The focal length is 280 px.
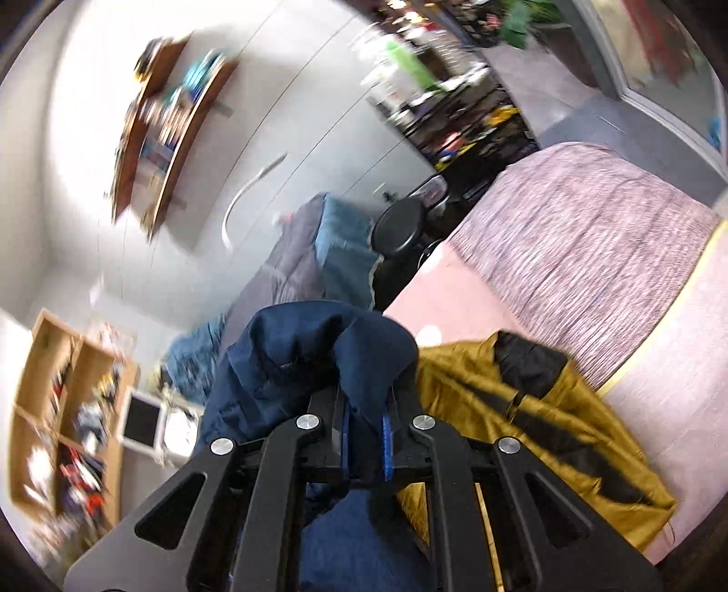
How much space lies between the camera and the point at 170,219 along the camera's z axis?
1.508 metres

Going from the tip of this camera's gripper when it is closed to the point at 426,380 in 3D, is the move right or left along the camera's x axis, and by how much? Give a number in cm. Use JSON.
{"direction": "right", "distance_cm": 9.4}

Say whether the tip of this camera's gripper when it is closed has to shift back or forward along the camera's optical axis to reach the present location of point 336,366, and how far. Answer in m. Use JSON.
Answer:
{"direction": "back", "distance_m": 0.033}

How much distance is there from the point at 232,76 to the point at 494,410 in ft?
5.052

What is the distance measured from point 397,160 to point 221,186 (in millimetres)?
1007

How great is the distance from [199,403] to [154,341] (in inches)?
45.80

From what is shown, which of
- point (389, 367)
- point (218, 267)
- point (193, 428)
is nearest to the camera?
point (389, 367)

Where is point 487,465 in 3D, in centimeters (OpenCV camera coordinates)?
(3.3, 4.6, 5.9)

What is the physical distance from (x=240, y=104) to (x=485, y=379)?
1.468 meters

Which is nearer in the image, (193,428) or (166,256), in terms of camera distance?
(193,428)

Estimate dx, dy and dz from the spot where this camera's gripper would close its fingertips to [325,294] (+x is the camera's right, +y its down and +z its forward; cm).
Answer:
(-14.6, -3.3, 95.6)

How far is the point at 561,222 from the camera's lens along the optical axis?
13.97 inches

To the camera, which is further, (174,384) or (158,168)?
(174,384)

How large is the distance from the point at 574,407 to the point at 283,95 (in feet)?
4.847

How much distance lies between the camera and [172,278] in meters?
1.954

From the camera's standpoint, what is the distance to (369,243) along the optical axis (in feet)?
4.188

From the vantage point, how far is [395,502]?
0.361 m

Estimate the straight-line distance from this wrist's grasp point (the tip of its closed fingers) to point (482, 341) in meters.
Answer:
0.345

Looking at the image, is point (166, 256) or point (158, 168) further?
point (166, 256)

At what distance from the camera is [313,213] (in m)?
1.278

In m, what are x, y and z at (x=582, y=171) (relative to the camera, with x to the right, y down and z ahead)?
(0.377, -0.209, 0.335)

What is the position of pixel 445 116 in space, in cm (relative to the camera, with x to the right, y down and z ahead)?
(23.4, -50.0, 65.1)

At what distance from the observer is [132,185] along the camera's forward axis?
1.229 m

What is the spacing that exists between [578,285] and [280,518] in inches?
16.50

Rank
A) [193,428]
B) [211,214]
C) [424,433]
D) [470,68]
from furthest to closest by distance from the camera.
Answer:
[211,214] > [193,428] > [470,68] > [424,433]

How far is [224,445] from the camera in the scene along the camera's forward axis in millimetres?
61

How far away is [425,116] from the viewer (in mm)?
661
